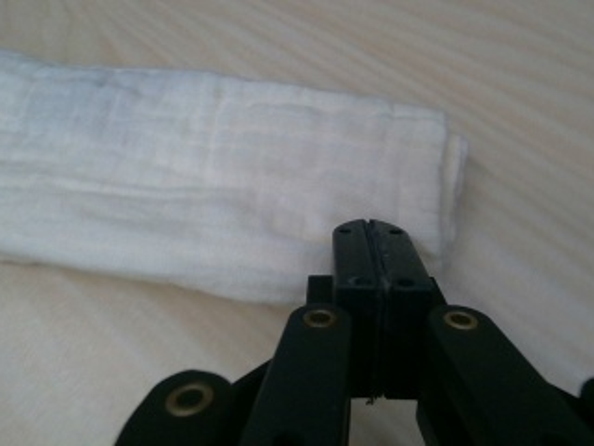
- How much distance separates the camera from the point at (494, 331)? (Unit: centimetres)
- around 6.3 centimetres
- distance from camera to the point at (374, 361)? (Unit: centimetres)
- around 7.6 centimetres
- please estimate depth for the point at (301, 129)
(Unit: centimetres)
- around 11.4 centimetres
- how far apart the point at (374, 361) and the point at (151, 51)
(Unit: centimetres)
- around 14.7 centimetres
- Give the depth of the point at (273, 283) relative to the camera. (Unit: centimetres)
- around 9.5 centimetres
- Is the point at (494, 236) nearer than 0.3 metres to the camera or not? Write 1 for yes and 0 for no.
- 1
